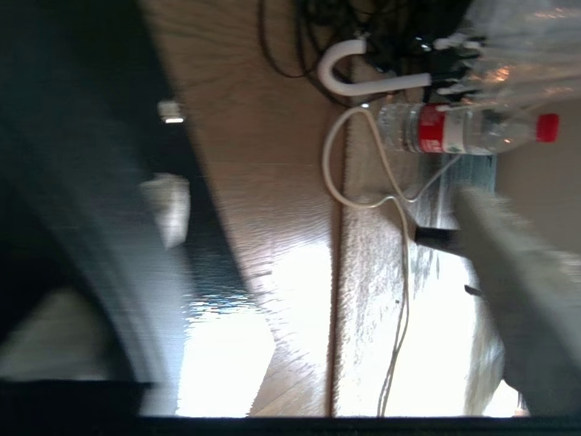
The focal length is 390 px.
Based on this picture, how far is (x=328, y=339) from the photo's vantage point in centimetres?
52.5

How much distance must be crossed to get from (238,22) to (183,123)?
0.339 feet

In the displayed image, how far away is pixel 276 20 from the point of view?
35.1 centimetres

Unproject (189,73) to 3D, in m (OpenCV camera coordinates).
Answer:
(-0.075, -0.106, 0.286)

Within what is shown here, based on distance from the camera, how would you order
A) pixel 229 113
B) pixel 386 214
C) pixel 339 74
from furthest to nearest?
pixel 386 214
pixel 339 74
pixel 229 113

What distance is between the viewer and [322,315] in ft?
1.64

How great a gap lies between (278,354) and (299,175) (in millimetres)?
200

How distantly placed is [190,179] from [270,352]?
8.73 inches

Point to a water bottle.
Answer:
(466,130)

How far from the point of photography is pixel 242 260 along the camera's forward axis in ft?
1.19

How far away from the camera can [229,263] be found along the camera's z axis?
0.35m

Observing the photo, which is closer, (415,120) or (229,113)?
(229,113)

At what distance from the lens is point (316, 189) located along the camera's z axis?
1.487ft

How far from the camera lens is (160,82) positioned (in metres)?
0.26

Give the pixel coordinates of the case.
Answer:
(17, 182)

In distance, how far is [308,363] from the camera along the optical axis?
0.49 m

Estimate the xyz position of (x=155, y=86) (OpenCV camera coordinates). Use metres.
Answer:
(-0.090, -0.088, 0.259)

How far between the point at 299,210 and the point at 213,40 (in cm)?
19.6

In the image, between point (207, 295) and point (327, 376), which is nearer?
point (207, 295)
